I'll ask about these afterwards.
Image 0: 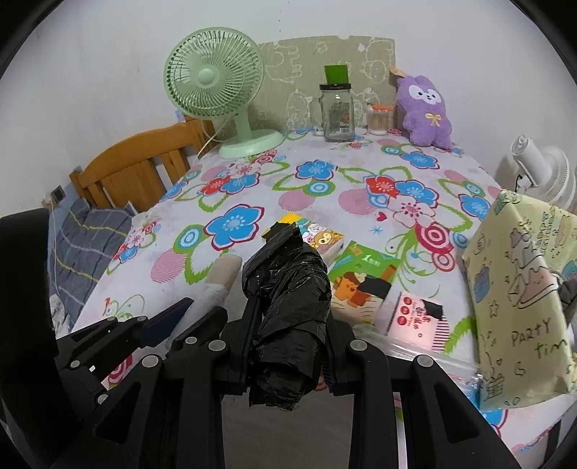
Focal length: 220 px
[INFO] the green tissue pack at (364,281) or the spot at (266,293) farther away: the green tissue pack at (364,281)
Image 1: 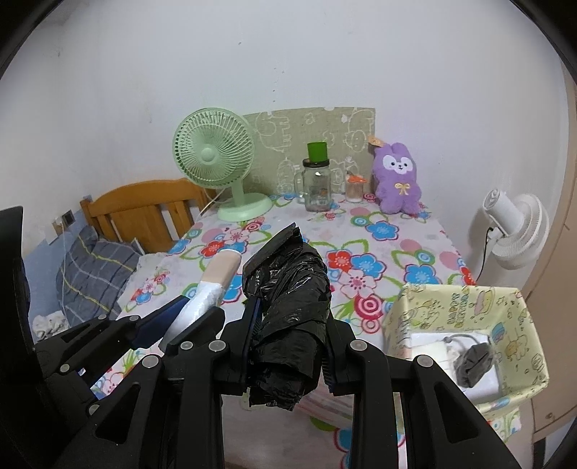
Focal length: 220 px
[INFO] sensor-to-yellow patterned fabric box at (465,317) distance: 21.4 cm
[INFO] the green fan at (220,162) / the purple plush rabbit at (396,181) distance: 45.3 cm
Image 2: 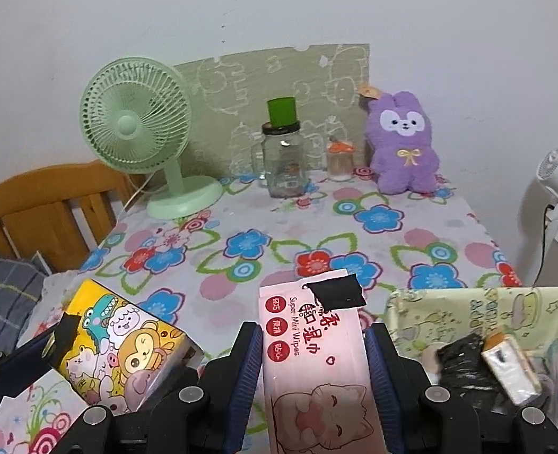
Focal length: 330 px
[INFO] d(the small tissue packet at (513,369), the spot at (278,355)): 17.7 cm
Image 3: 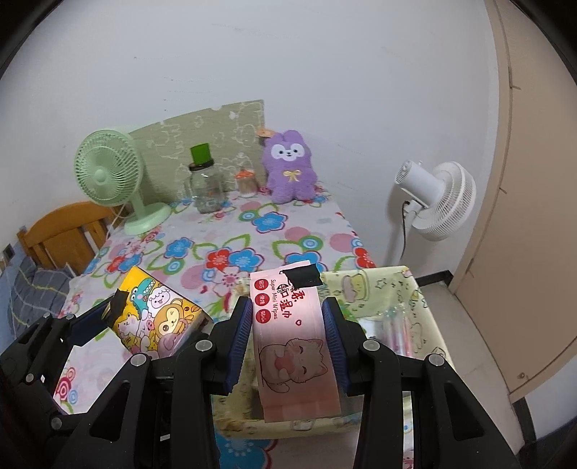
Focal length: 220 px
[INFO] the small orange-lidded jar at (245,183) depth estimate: 60.8 cm
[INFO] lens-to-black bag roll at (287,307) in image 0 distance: 8.5 cm
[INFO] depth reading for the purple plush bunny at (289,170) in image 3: 55.5 cm
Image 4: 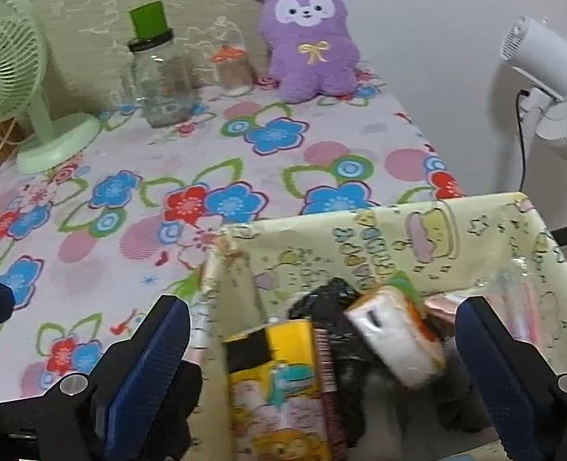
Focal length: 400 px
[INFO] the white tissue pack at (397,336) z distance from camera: 18.3 cm
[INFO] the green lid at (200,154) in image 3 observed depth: 49.4 cm
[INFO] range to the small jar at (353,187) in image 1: 60.0 cm
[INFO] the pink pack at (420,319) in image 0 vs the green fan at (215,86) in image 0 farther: the green fan
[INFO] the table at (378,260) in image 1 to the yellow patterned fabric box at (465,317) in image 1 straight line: 21.6 cm
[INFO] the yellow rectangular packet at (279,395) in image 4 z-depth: 17.2 cm
